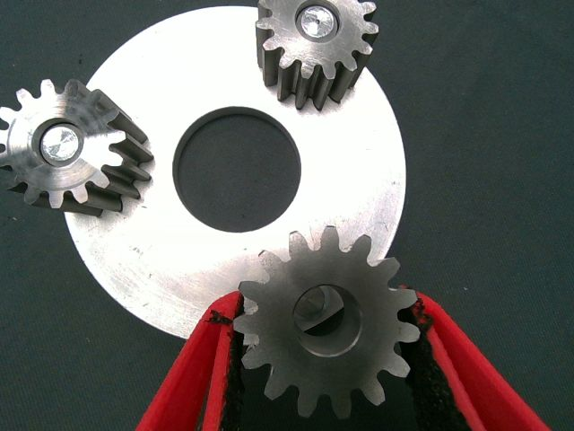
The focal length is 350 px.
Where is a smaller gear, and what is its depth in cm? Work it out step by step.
Location: (73, 150)
Opposite edges: (76, 81), (76, 211)
Span in pixels = 211 - 81 = 130 px
Real span ≈ 4.3 cm
Depth = focal length * real span / span in pixels = 350 * 4.3 / 130 = 11.6 cm
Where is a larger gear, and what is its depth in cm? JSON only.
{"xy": [342, 361], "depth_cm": 7.7}
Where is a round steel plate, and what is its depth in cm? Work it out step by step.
Location: (188, 67)
Opposite edges: (67, 222), (384, 95)
Span in pixels = sqrt((384 - 67)^2 + (222 - 95)^2) = 341 px
Real span ≈ 13.9 cm
Depth = focal length * real span / span in pixels = 350 * 13.9 / 341 = 14.3 cm
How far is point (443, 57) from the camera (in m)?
0.159
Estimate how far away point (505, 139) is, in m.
0.157
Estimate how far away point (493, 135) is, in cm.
15.7
